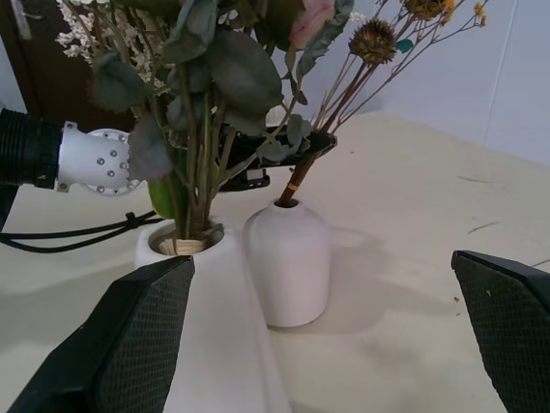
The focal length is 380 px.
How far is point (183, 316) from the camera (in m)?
0.09
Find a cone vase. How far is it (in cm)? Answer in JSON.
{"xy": [225, 397], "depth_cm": 16.3}
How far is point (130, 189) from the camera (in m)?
0.33
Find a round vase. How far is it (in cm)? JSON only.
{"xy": [287, 261], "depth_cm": 27.6}
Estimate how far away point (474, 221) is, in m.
0.47
